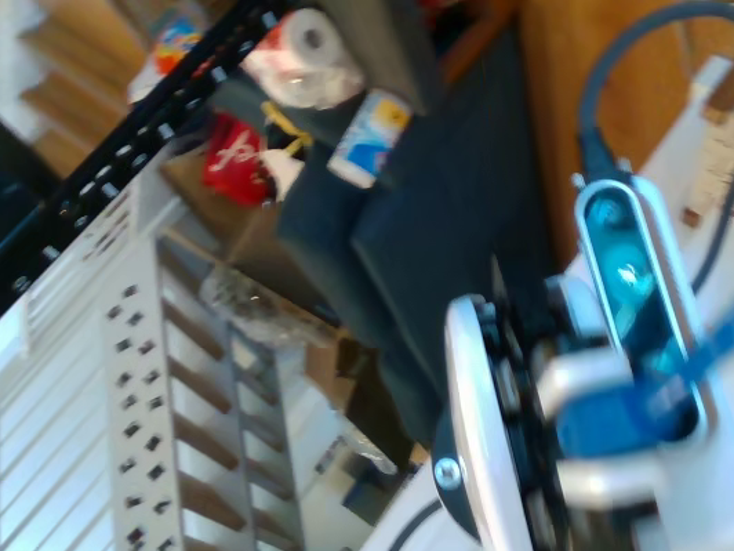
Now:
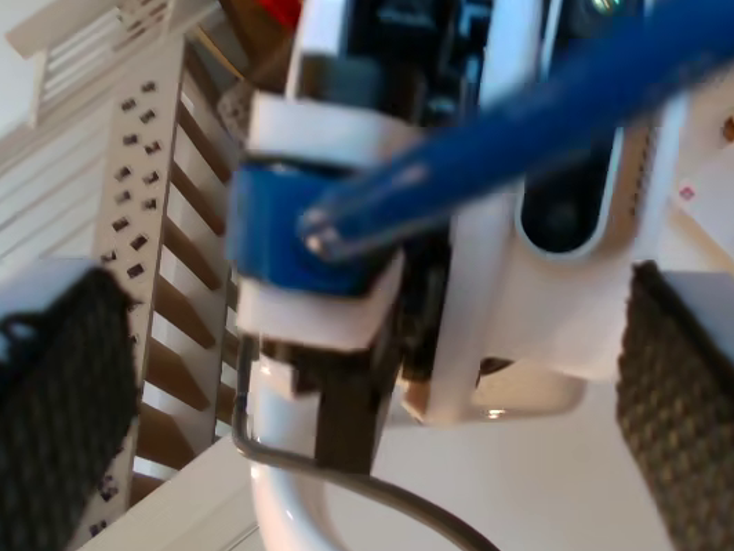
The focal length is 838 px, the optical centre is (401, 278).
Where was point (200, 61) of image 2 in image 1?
[173, 254]
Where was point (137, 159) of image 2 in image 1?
[133, 362]
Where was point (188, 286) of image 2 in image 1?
[207, 472]
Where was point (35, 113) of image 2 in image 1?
[26, 343]
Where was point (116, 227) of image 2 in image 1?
[128, 433]
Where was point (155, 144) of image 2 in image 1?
[148, 343]
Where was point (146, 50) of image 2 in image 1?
[121, 257]
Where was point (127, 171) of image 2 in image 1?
[127, 376]
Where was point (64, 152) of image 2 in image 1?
[61, 373]
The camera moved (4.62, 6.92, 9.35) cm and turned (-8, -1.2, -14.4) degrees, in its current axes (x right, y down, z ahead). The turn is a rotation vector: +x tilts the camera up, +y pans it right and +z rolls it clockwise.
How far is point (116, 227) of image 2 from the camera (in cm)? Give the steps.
In image 1: (128, 433)
Lens distortion: small
Without the rotation = (128, 433) rotated by (8, 1.2, 14.4) degrees = (135, 246)
Disparity in x = 135 - 116 = 19 px
Pixels from centre = 135 - 401 = -266 px
Depth = (focal length * move right - pixels from centre * move ahead) / disparity = (838 * 4.62 - (-266) * 9.35) / 19 = (3871.56 - (-2487.1)) / 19 = 6358.66 / 19 = 334.7 cm
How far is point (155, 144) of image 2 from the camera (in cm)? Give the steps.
In image 1: (148, 343)
Lens distortion: small
Without the rotation = (148, 343) rotated by (8, 1.2, 14.4) degrees = (172, 164)
Disparity in y = 164 - 144 = 20 px
Pixels from centre = 164 - 278 = -114 px
Depth = (focal length * move down - pixels from centre * move ahead) / disparity = (838 * 6.92 - (-114) * 9.35) / 20 = (5798.96 - (-1065.9)) / 20 = 6864.86 / 20 = 343.2 cm
